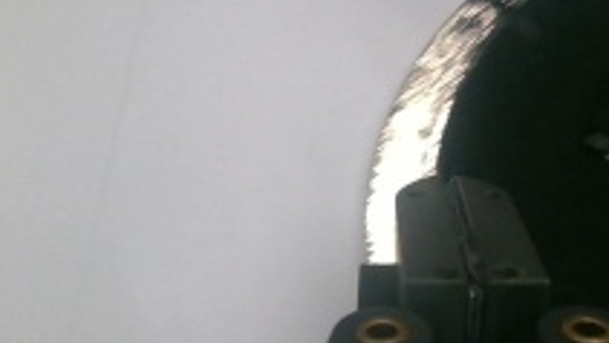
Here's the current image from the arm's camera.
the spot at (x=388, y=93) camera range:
15.0 centimetres
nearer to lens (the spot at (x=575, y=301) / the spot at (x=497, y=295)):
the spot at (x=497, y=295)
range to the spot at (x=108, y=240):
13.9 centimetres
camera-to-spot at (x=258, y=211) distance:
13.7 centimetres
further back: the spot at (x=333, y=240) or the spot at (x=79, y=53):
the spot at (x=79, y=53)
